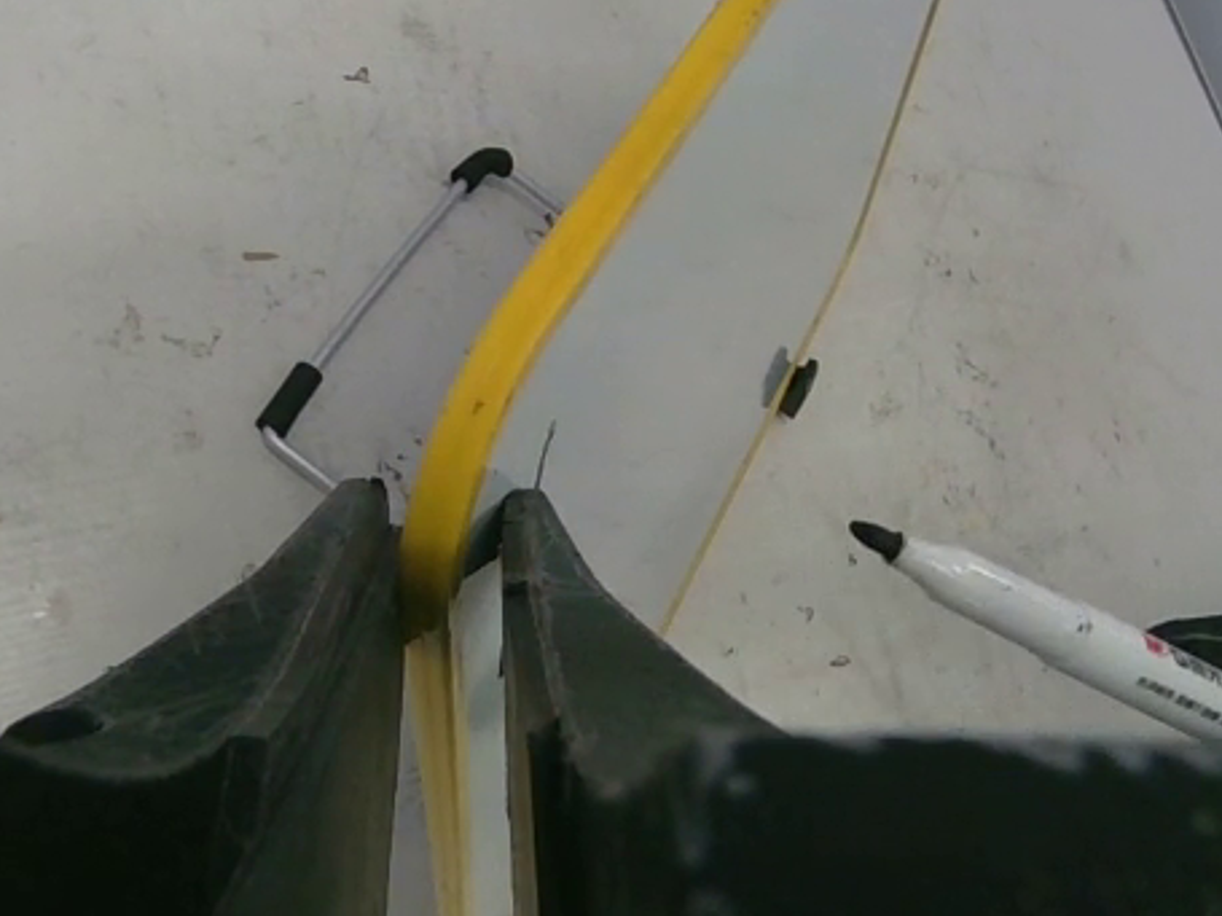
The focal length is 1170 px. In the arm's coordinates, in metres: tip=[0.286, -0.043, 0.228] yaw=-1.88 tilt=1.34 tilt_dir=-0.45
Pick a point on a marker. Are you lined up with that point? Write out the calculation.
Marker: at (1089, 643)
Going straight down, the gripper lands at: (444, 509)
Offset right in the image ≈ 0.082 m
Offset up in the image ≈ -0.015 m
Image right, in the arm's axes = (cos(yaw), sin(yaw)) = (cos(-1.88), sin(-1.88)) = (-0.304, -0.953)
Image up, in the arm's axes = (-sin(yaw), cos(yaw)) = (0.953, -0.304)
Move = offset right × image right + offset up × image up = 0.082 × (-0.304, -0.953) + (-0.015) × (0.953, -0.304) = (-0.039, -0.074) m
Target = tip + move = (0.286, -0.043) + (-0.039, -0.074) = (0.247, -0.117) m
Length of the move = √((-0.039)² + (-0.074)²) = 0.084 m
Lined up (within 0.02 m)? 0.084 ≥ 0.02, so no
